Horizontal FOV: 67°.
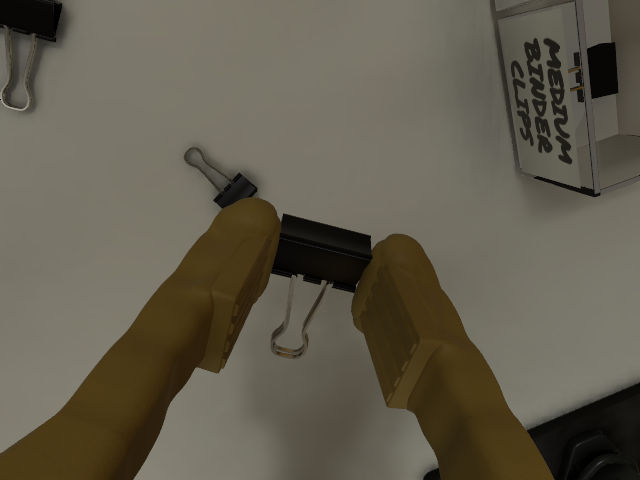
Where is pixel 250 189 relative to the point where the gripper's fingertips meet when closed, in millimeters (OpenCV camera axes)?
(-34, -31, 103)

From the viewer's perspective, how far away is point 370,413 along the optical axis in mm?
303

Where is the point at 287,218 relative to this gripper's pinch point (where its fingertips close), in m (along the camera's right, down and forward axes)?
(-0.008, -0.012, -0.003)

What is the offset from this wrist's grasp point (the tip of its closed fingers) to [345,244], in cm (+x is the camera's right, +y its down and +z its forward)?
(0.7, -0.5, -0.5)

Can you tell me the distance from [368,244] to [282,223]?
2.5 cm

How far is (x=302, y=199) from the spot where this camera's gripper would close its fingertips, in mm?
121

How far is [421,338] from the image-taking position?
0.329 ft

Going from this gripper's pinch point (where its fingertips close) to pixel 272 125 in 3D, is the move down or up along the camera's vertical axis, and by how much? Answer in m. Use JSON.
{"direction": "up", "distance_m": 0.063}

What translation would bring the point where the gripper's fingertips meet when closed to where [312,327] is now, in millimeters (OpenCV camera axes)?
(-4, 44, 141)

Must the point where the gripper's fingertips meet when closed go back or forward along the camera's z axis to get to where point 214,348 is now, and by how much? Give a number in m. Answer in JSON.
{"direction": "back", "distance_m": 0.034}

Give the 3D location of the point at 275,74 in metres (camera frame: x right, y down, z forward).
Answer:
(-0.021, -0.080, 0.232)

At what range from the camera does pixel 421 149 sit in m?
0.257

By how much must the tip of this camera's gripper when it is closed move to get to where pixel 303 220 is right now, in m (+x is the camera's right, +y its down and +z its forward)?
(-0.004, -0.012, -0.002)

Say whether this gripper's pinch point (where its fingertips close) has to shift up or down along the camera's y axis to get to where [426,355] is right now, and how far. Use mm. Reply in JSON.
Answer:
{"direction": "down", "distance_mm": 18}

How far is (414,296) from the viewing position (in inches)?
4.47

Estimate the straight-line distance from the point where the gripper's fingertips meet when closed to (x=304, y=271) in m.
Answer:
0.005

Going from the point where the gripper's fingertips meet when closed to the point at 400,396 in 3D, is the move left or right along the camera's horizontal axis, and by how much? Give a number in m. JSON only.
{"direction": "right", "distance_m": 0.019}

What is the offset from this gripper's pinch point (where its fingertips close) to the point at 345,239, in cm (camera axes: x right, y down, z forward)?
(0.8, -0.7, -0.3)
